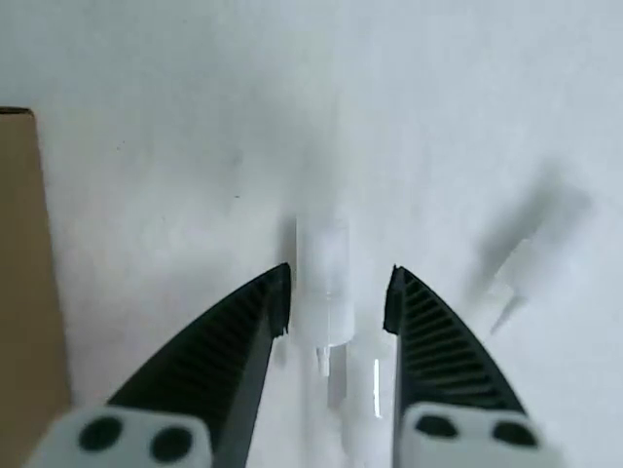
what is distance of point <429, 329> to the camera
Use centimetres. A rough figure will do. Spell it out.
eleven centimetres
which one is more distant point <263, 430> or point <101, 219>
point <263, 430>
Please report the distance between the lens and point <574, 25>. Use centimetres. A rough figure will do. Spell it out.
sixteen centimetres
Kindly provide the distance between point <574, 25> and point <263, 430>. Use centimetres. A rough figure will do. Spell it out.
twenty-one centimetres
